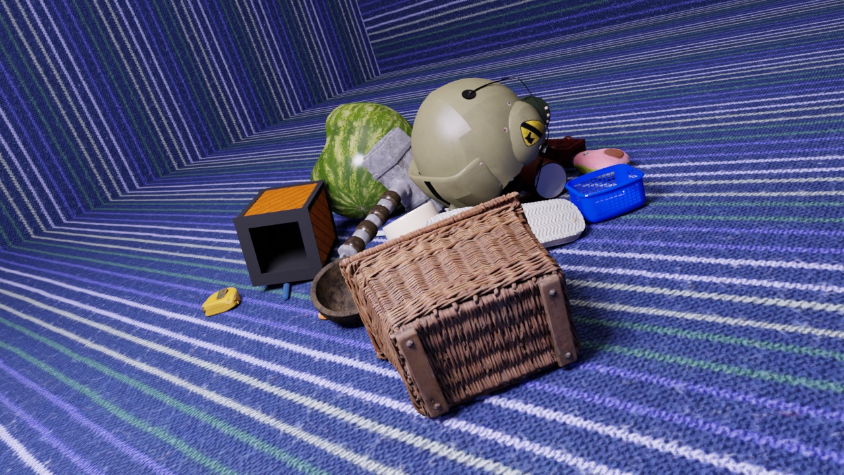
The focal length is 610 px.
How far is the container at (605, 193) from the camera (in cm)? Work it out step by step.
Opposite edges: (570, 200), (643, 174)
Actual size ≈ 13.0 cm
Size in the image = √((643 − 570)² + (200 − 174)²) = 77 px
Depth = focal length × actual size / size in the image = 610 × 13.0 / 77 = 103.0 cm
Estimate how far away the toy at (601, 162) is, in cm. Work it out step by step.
Opposite edges: (573, 165), (625, 152)
Actual size ≈ 10.3 cm
Size in the image = √((625 − 573)² + (165 − 152)²) = 54 px
Depth = focal length × actual size / size in the image = 610 × 10.3 / 54 = 116.4 cm
